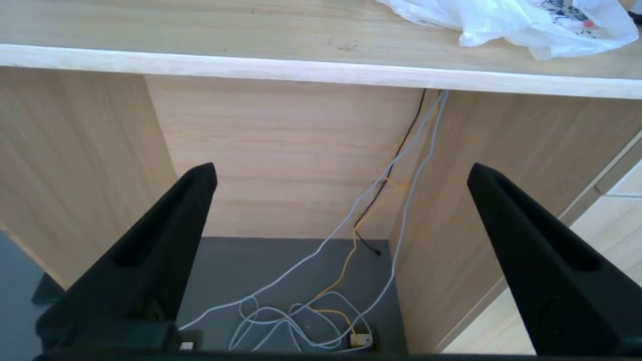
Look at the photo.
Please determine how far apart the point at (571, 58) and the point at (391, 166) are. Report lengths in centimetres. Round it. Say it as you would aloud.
seventy-one centimetres

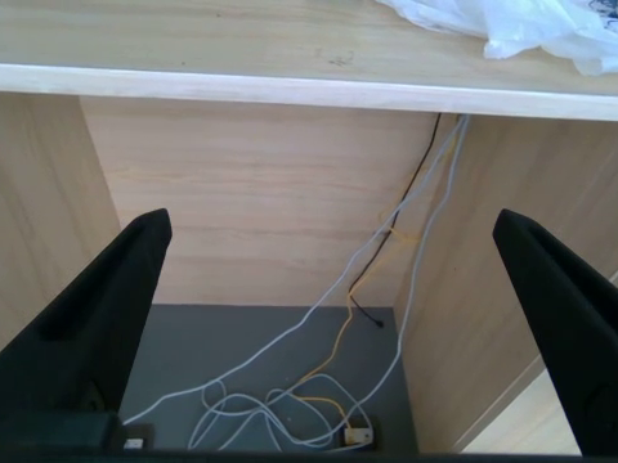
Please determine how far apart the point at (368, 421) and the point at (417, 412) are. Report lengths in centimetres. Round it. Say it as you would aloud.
twelve centimetres

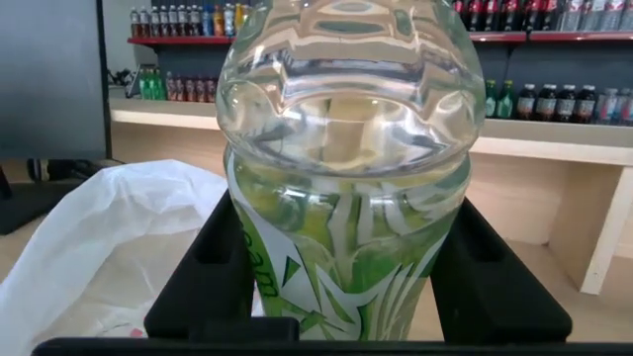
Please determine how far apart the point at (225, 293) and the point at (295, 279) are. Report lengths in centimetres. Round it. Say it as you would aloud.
two centimetres

